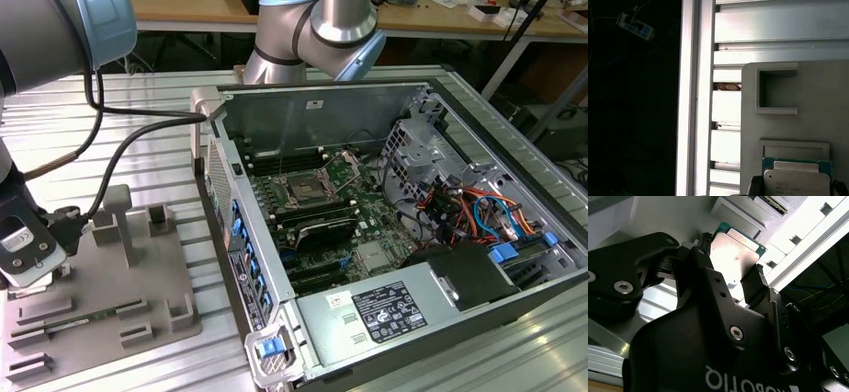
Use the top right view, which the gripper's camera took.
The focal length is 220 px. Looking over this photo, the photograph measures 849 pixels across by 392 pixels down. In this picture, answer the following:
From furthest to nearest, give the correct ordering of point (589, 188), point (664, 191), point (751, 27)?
point (589, 188) > point (664, 191) > point (751, 27)

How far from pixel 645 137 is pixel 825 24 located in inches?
45.15

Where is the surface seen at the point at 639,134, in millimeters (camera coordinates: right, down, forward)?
(-436, 201, 1209)

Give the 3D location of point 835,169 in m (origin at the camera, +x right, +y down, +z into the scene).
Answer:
(0.097, 0.059, 0.183)

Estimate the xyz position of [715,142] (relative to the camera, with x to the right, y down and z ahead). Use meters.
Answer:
(-0.003, 0.045, 0.222)

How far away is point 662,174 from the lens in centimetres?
115.0

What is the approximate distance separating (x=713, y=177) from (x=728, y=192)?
2.0cm

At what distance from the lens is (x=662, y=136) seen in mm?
1163

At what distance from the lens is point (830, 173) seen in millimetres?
149

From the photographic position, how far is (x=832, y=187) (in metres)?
0.141

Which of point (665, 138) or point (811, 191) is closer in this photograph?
point (811, 191)

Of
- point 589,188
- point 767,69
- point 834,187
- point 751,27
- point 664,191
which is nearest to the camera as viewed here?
point 834,187

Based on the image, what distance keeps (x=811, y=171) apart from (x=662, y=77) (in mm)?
1109

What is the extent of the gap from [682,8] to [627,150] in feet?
3.840

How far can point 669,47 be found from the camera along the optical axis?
3.869ft

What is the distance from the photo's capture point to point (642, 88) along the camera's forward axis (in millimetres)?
1220

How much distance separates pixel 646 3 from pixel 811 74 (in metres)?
1.254

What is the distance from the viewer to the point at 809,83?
0.193 meters

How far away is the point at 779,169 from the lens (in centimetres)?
15.4

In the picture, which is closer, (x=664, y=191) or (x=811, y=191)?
(x=811, y=191)

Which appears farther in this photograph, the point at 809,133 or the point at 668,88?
the point at 668,88

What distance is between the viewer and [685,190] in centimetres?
21.9

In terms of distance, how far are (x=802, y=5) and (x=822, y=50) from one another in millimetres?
45
